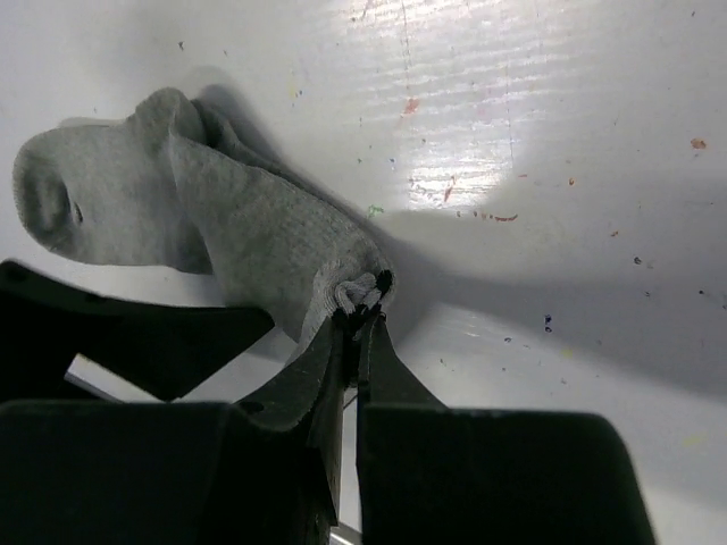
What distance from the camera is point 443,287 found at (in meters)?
0.16

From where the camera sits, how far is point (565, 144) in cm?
11.5

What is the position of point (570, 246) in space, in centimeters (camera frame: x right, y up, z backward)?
(5.6, 0.7, -12.6)

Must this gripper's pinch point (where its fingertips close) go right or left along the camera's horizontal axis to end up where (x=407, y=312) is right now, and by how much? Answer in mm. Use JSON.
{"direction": "right", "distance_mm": 19}

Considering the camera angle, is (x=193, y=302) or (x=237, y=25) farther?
(x=193, y=302)

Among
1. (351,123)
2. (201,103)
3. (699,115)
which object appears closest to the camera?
(699,115)

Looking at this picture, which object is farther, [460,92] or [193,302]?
[193,302]

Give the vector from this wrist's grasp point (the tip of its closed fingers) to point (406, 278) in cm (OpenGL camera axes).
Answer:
(1.8, 1.5, -1.6)

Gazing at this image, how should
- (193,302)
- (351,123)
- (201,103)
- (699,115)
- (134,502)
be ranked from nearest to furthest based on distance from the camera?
(134,502) → (699,115) → (351,123) → (201,103) → (193,302)

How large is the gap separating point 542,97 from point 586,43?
15 millimetres

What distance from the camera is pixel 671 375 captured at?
126 millimetres

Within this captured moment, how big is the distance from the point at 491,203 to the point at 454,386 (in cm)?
7.8

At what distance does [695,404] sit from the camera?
126 mm

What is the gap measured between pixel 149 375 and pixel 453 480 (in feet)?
0.73

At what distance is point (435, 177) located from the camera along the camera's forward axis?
14.0 cm

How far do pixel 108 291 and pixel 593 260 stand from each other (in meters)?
0.33

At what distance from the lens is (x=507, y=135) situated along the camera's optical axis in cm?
12.2

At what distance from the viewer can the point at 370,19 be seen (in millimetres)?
129

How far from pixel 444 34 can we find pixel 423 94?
0.67 inches

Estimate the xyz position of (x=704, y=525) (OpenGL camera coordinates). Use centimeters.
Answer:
(10.6, -8.1, -14.1)

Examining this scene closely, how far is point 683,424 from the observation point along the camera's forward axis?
0.13m

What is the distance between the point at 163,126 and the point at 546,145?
0.15 metres

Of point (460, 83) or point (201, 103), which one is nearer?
point (460, 83)

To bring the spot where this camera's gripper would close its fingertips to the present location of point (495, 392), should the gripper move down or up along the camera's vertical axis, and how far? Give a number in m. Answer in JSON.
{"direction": "down", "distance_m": 0.027}

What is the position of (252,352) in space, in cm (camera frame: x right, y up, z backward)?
(-6.7, -4.6, -25.0)

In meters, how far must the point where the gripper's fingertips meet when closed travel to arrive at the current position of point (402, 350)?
0.04

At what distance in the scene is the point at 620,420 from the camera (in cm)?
14.1
